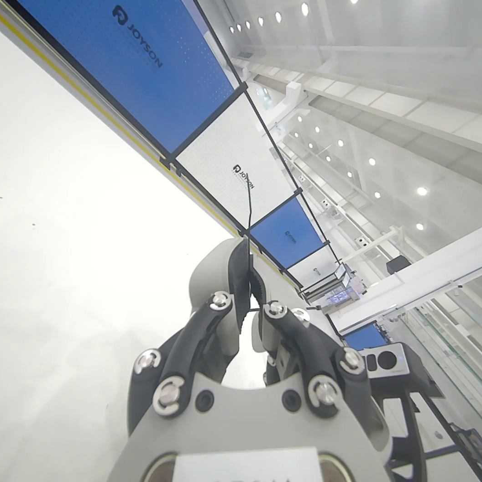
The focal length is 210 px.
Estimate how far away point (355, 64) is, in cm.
494.2
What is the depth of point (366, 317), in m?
3.79
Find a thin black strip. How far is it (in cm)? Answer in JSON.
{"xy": [242, 87], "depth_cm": 180.3}
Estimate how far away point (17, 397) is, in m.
0.11
